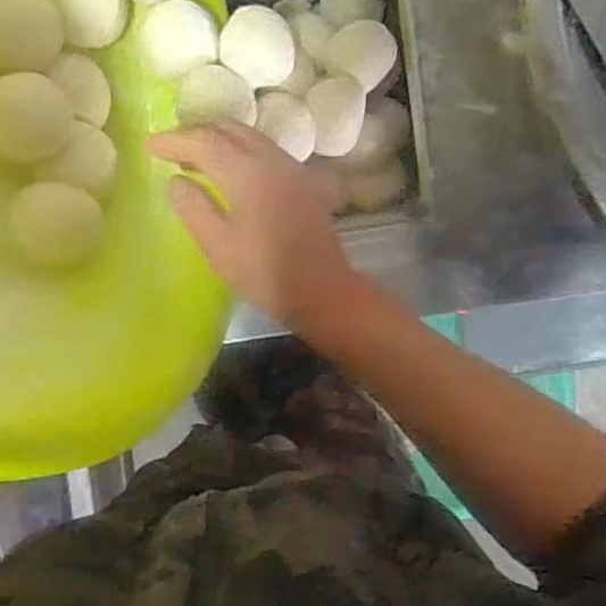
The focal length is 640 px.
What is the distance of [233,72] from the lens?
491mm

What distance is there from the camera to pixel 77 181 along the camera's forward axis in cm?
47.1

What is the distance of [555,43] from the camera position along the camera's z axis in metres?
0.532

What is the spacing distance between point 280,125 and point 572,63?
248 mm

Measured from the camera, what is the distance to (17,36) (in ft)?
1.496

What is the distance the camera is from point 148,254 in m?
0.487

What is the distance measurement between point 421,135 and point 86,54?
0.887ft

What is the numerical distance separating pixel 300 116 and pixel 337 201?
0.249 ft

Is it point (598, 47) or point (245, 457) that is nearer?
point (245, 457)

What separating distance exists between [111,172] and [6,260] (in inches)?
3.88

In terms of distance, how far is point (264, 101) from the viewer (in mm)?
504

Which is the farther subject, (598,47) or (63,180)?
(598,47)

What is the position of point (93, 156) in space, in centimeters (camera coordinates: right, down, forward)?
(-15.2, -10.6, 47.3)

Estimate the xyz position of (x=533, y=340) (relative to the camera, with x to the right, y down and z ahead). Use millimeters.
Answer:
(507, 84, 1403)

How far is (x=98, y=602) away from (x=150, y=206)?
0.940 feet

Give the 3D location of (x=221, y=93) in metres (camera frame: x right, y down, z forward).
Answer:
(-0.062, -0.157, 0.493)

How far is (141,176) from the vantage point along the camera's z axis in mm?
487

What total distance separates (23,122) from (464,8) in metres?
0.364

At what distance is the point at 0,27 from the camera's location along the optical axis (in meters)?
0.448

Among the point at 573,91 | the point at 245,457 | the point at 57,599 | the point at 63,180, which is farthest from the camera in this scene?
the point at 573,91

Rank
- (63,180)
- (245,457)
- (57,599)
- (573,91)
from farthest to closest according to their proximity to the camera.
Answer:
(573,91) → (63,180) → (245,457) → (57,599)

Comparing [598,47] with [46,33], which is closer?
[46,33]

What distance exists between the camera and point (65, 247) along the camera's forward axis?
46.7 cm
